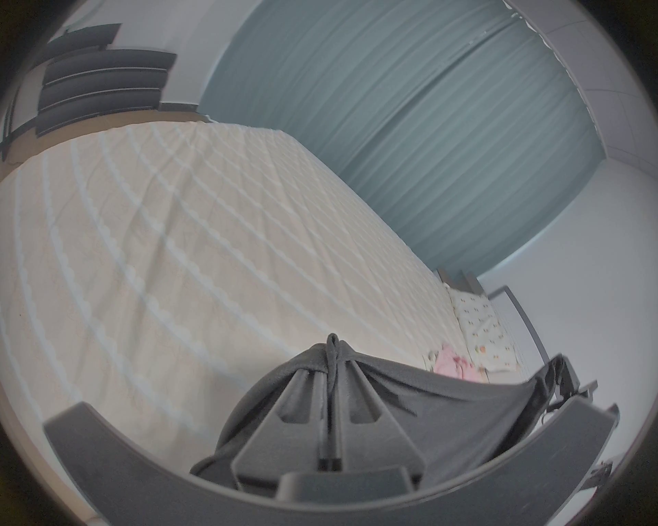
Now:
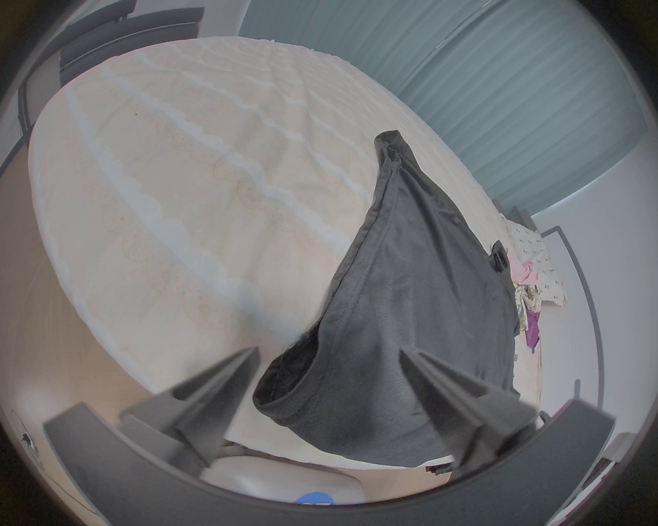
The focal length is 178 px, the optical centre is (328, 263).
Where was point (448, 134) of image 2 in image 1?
[391, 209]
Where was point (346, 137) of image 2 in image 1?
[185, 324]
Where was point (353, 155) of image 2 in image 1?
[184, 358]
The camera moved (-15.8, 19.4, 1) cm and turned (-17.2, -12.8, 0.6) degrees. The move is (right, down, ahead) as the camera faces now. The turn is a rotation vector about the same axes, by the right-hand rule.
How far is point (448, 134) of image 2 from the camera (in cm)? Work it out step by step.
In image 1: (391, 209)
Lens distortion: too large to triangulate
Depth ≈ 105.4 cm
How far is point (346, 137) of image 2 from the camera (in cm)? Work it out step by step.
In image 1: (185, 324)
Lens distortion: too large to triangulate
Depth ≈ 21.7 cm
